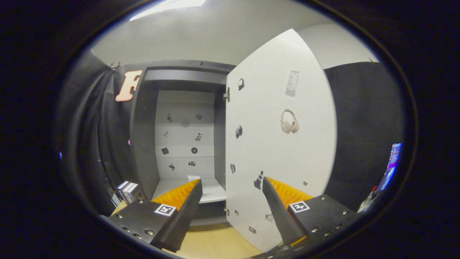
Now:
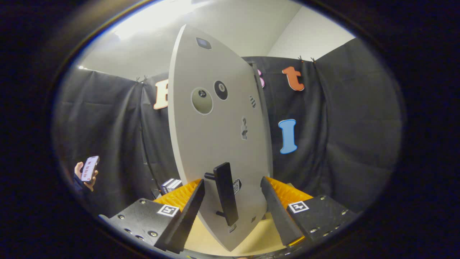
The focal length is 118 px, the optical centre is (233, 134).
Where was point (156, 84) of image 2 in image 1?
[126, 74]
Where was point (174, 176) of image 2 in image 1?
[129, 178]
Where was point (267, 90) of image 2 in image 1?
hidden
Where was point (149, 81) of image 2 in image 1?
[120, 69]
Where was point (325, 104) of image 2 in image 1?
hidden
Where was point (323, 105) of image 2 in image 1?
hidden
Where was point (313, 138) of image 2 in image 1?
hidden
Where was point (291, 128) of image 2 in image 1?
hidden
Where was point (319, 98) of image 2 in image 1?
hidden
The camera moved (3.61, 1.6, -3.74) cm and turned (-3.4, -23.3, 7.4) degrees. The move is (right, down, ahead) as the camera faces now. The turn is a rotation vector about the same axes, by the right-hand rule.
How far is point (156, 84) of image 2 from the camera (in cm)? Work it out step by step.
Same point in image 1: (126, 74)
Lens distortion: too large to triangulate
Depth by eye ≈ 82.5 cm
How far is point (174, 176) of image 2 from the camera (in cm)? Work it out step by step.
Same point in image 1: (129, 178)
Lens distortion: too large to triangulate
Depth by eye ≈ 82.0 cm
